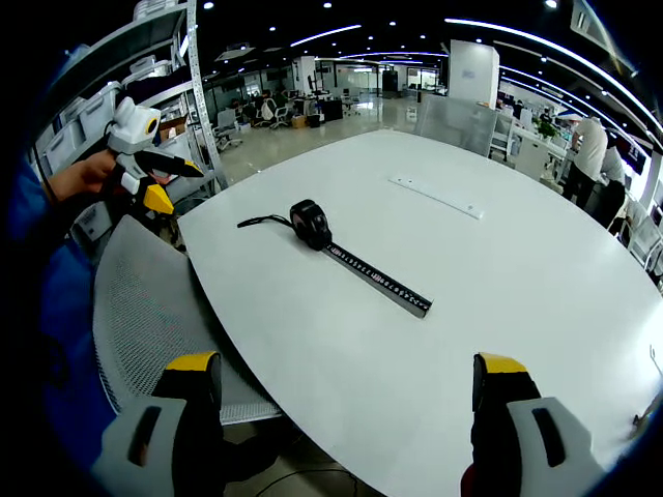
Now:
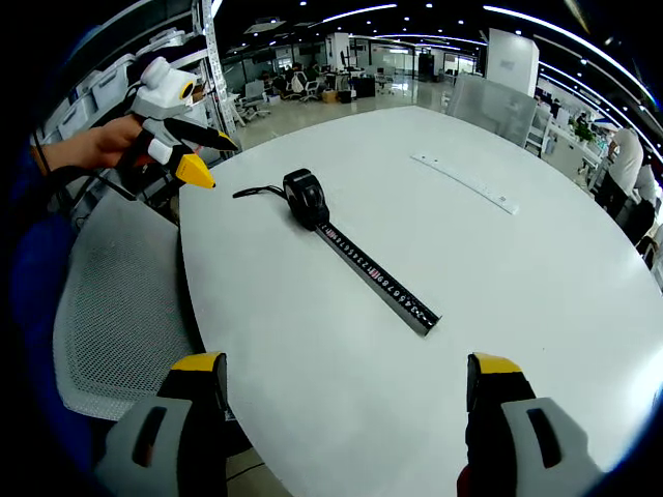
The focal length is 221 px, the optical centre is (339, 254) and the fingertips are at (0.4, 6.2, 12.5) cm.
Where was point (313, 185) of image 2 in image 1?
[320, 214]
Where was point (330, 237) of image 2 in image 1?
[336, 254]
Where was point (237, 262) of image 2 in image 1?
[257, 281]
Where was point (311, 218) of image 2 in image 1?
[317, 241]
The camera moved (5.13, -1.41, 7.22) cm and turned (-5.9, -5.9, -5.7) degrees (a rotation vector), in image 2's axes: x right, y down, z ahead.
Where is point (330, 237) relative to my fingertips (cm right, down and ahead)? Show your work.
In image 1: (336, 254)
Lens distortion: small
With the camera's turn undone = (336, 254) rotated by (5.9, 5.9, 5.7) degrees = (360, 232)
Shift in x = 360 - 330 = 30 px
Pixels from centre = 360 - 339 = 21 px
Depth = (focal length × move right - pixels from centre × move ahead) / shift = (221 × 5.13 - 21 × 7.22) / 30 = (1133.73 - 151.62) / 30 = 982.11 / 30 = 32.7 cm
Right of the camera = (x - centre x) × depth / focal length = (330 - 339) × 32.7 / 221 = -1.3 cm
Down from the camera = (y - centre y) × depth / focal length = (237 - 254) × 32.7 / 221 = -2.5 cm
Offset = (right, down, depth) - fingertips = (-1.3, -2.5, 32.7) - (0.4, 6.2, 12.5) = (-1.7, -8.7, 20.2) cm
Is that point where the fingertips would close? no
